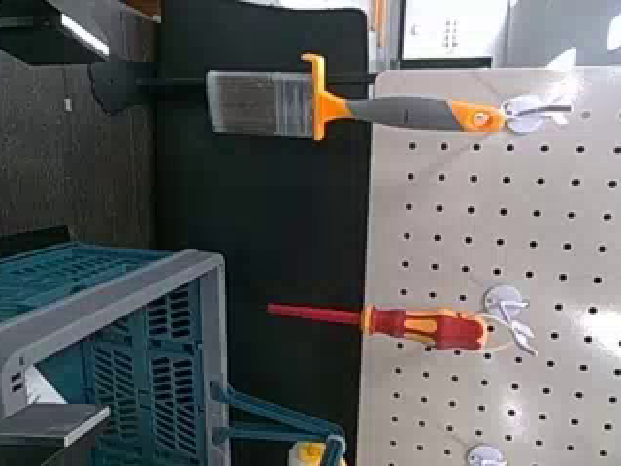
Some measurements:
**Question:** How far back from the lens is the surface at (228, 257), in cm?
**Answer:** about 48.9 cm

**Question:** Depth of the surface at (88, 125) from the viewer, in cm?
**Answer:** about 42.8 cm

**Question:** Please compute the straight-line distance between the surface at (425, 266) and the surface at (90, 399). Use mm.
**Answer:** about 360 mm

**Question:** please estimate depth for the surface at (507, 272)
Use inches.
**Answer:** about 15.5 in

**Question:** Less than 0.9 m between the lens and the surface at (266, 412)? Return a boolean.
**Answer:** true

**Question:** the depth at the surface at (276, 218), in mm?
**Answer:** about 466 mm

